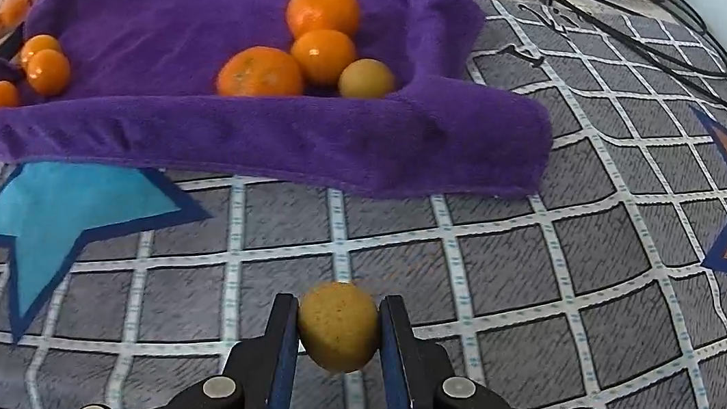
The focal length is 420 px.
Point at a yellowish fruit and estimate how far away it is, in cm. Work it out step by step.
Position in the image: (339, 322)
Edge pixels: (338, 282), (338, 372)
Size in pixels = 372 - 282 = 90 px
Physical size: about 2.4 cm
Distance = focal length * physical size / size in pixels = 420 * 2.4 / 90 = 11.2 cm
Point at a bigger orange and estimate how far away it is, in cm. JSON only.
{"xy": [321, 4], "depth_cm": 21.2}
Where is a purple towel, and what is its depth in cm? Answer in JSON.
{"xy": [150, 29], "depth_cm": 27.2}
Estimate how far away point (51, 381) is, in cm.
12.9
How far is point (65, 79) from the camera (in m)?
0.23
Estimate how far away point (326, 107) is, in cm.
16.1
